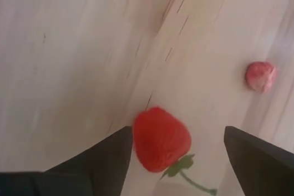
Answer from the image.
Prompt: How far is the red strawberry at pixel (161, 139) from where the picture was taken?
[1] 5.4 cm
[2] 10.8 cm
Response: 2

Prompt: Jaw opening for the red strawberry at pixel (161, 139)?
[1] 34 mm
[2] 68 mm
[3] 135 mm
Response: 1

